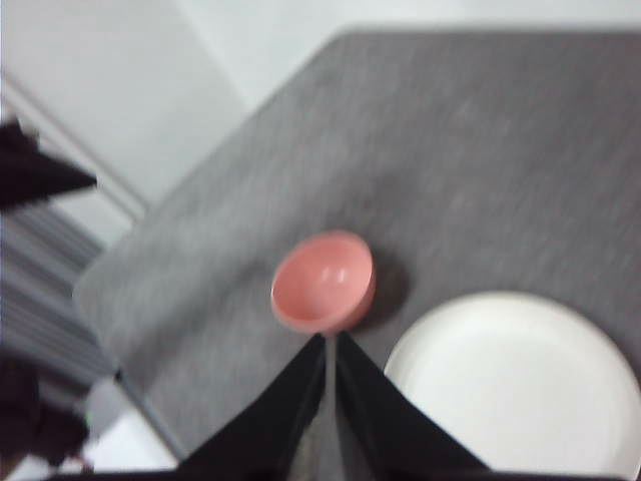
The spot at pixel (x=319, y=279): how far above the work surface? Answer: 1.7 centimeters
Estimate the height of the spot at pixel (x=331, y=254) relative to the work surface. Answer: 3.5 centimeters
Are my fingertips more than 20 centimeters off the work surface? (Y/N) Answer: Y
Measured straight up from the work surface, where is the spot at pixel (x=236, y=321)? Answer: 0.0 centimeters
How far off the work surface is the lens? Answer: 41.4 centimeters
